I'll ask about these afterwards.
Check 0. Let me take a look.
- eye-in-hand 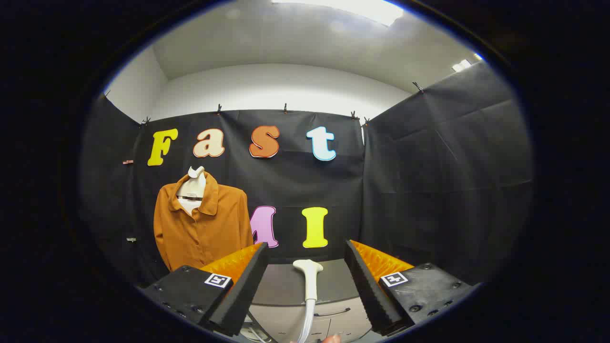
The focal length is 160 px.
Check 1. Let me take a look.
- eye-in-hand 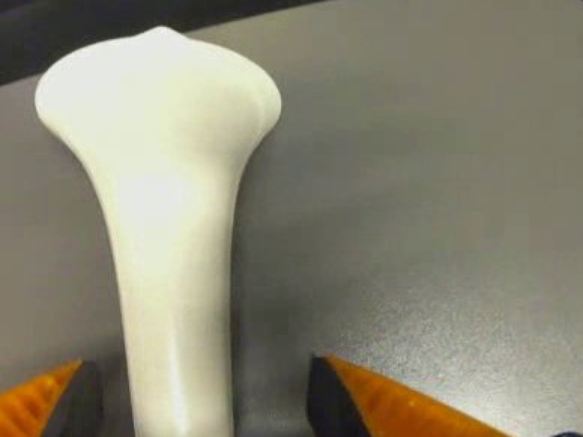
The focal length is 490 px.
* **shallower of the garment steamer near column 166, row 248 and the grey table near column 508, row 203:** The garment steamer.
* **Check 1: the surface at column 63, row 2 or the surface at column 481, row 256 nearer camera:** The surface at column 481, row 256.
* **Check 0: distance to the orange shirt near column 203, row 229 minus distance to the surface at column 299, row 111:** -66 centimetres.
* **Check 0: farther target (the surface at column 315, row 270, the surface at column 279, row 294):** The surface at column 315, row 270.
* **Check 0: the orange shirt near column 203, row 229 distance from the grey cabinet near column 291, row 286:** 38 centimetres.
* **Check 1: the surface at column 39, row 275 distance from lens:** 21 centimetres.
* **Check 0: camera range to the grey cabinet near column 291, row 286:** 40 centimetres.
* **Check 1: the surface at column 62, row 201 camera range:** 22 centimetres.
